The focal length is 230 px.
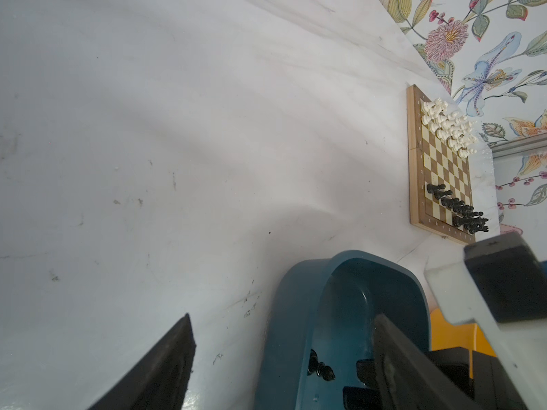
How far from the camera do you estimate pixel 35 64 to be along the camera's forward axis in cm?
14.2

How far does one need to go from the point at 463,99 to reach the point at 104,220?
0.833 meters

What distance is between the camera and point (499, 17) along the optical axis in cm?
43.1

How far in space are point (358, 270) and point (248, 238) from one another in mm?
117

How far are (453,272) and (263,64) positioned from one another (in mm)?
231

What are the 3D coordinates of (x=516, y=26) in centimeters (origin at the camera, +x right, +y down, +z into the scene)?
(49.8, -34.2, 43.7)

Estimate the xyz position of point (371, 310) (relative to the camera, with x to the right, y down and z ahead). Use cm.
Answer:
(11.5, 11.4, 26.6)

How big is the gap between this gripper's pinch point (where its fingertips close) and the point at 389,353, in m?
0.040

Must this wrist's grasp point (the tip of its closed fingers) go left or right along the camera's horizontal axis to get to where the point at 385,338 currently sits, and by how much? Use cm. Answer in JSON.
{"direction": "right", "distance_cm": 3.7}

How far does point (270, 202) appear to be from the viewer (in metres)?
0.220

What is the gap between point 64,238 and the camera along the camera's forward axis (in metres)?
0.140

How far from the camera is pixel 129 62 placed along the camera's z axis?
0.554ft

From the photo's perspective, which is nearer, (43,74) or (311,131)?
(43,74)

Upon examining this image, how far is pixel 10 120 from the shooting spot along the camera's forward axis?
134mm

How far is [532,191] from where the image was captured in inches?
25.37

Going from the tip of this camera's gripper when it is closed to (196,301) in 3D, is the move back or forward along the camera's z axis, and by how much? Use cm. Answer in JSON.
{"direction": "forward", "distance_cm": 7.9}

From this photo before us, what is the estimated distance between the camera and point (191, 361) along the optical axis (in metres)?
0.097

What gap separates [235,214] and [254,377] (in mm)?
124

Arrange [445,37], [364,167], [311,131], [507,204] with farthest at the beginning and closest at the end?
[507,204] → [445,37] → [364,167] → [311,131]

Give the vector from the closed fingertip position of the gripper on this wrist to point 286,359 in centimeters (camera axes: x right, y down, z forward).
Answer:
(0.5, 4.8, 6.0)

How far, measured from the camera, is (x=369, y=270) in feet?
0.725

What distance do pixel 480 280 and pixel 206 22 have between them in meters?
0.265

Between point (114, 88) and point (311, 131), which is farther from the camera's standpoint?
point (311, 131)

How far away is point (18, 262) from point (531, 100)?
97.1 centimetres

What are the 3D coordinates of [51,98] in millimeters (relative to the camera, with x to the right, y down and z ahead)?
(-134, -60, 144)

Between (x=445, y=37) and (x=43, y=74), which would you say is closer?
(x=43, y=74)

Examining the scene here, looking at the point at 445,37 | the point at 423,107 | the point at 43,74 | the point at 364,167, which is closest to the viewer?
the point at 43,74
